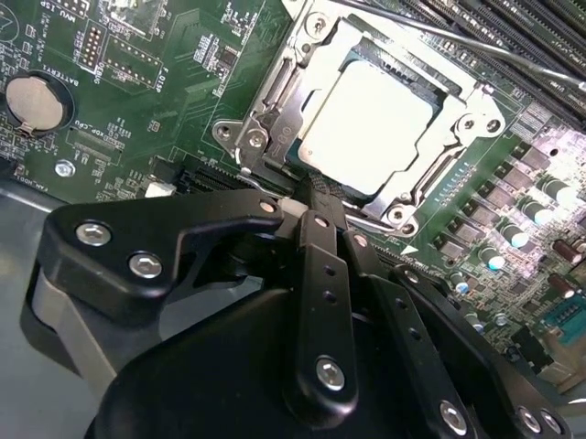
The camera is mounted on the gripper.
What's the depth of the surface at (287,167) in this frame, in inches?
Depth: 5.9 in.
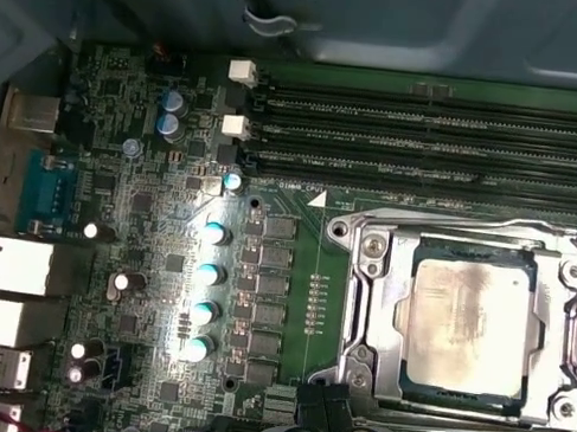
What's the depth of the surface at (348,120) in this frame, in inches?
Depth: 6.9 in.
